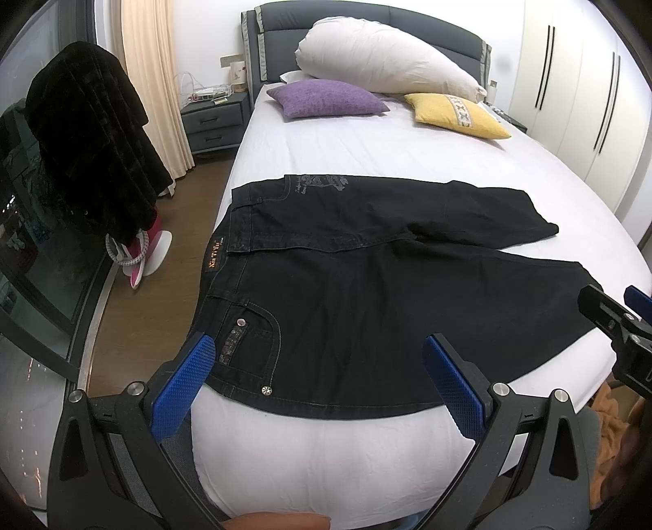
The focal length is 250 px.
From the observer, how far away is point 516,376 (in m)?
0.231

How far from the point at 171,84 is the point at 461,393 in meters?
1.987

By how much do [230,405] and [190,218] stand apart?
1.377m

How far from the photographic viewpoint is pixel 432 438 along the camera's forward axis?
207 millimetres

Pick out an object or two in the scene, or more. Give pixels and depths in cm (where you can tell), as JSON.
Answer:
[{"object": "yellow cushion", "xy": [457, 114], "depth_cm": 75.3}, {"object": "large white pillow", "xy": [387, 61], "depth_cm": 96.7}, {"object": "white bed", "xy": [367, 151]}, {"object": "nightstand", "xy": [214, 120], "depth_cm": 150.6}, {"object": "stand", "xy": [90, 135]}, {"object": "purple cushion", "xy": [326, 98], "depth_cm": 81.9}]

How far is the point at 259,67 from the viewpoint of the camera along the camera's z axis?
1434 millimetres

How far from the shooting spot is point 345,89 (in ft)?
2.739

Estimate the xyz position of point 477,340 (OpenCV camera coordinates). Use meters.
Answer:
(0.198, 0.094, 0.262)

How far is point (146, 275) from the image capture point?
1.081 meters

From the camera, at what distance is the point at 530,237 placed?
0.380m

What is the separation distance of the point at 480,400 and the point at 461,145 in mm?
930

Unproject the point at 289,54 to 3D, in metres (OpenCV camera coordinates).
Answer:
(-0.228, -1.553, 1.364)

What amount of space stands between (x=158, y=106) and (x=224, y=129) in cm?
56.3

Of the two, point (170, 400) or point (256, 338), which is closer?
point (170, 400)

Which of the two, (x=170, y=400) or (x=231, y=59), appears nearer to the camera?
(x=170, y=400)

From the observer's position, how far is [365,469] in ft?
0.625

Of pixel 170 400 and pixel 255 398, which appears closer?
pixel 170 400

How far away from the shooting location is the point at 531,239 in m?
0.377
